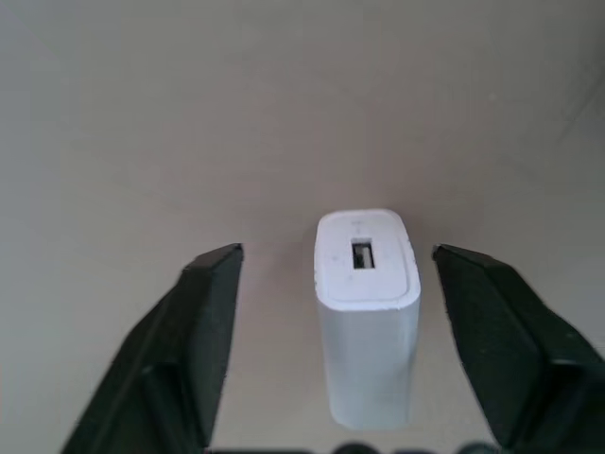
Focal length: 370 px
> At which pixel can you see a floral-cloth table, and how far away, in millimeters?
I don't see a floral-cloth table.
